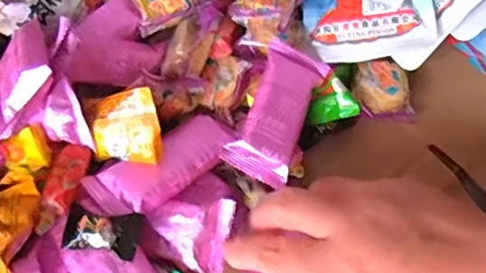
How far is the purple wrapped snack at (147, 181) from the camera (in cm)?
33.3
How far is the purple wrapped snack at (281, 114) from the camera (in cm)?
35.8
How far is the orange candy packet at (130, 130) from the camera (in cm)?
32.4
